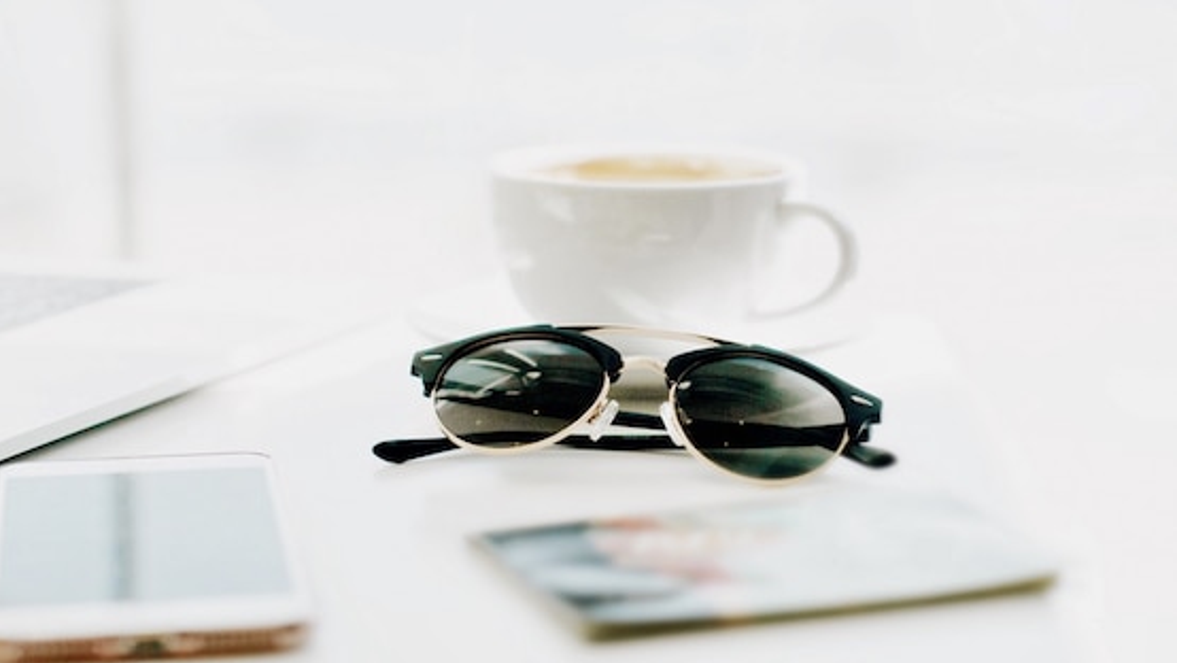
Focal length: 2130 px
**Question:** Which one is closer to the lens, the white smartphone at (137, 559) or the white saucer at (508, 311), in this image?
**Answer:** white smartphone

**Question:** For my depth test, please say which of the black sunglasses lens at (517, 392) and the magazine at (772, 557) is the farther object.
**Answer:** black sunglasses lens

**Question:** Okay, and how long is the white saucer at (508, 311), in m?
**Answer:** 0.162

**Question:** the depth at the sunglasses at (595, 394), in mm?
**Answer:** 608

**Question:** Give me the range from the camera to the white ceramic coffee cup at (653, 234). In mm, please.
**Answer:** 675

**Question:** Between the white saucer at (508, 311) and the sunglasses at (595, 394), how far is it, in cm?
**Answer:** 16.1

